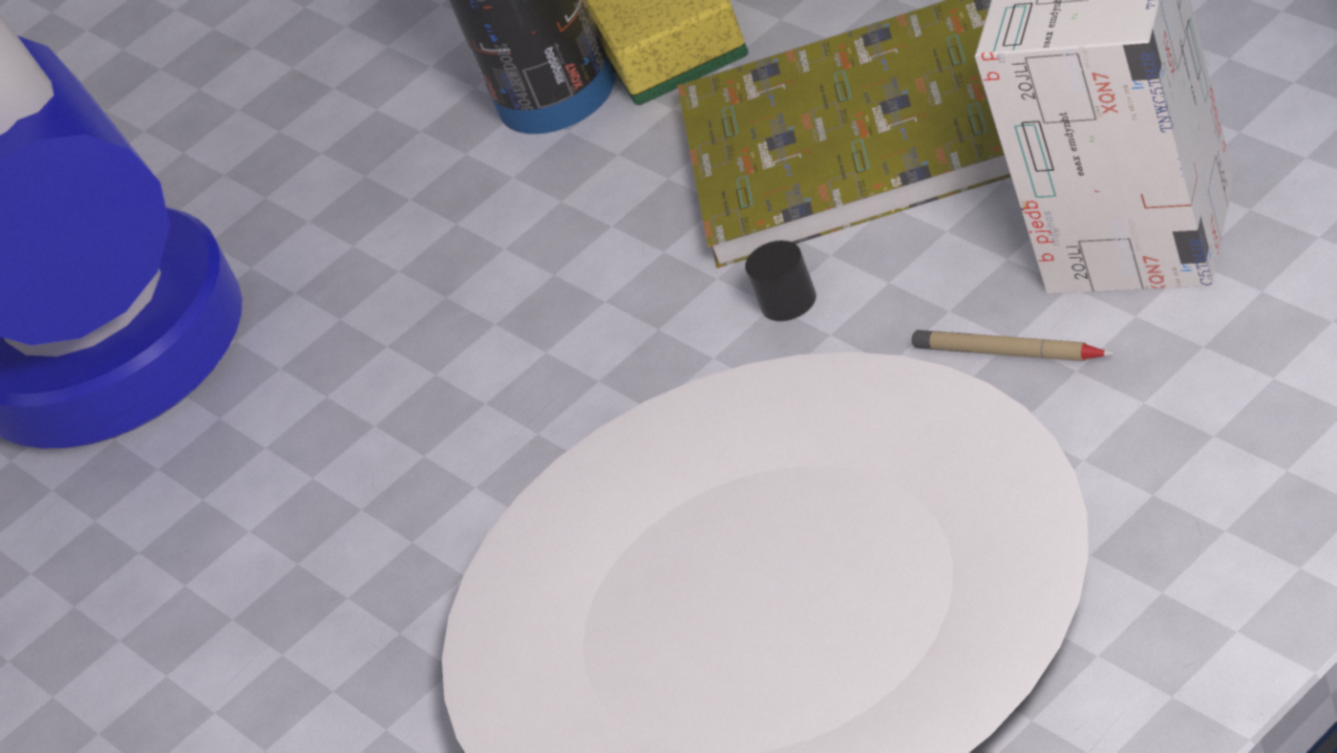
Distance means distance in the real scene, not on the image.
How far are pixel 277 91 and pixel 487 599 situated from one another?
428 millimetres

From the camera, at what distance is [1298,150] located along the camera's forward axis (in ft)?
4.492

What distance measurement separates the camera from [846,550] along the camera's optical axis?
4.173ft

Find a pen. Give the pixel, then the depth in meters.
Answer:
(1006,345), 1.326 meters

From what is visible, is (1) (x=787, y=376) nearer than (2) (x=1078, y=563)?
No

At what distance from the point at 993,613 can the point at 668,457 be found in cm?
17.8

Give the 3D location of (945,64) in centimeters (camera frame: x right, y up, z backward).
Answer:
(12.5, 14.1, -146.2)

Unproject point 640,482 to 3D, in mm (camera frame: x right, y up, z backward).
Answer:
(-12, -43, -1328)

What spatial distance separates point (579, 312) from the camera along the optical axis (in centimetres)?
143.6

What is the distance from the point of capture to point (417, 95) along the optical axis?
62.85 inches

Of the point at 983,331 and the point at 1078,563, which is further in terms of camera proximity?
the point at 983,331

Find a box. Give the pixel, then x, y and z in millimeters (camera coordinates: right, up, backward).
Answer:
(1109, 139), at (174, 93, -1282)

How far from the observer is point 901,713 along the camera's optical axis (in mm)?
1195

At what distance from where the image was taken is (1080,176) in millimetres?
1299

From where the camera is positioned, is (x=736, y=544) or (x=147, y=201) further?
(x=147, y=201)

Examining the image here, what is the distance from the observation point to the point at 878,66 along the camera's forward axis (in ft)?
4.845

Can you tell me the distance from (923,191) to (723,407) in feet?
0.486

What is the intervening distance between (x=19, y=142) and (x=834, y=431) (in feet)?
1.218

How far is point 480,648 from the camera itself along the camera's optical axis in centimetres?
128.1
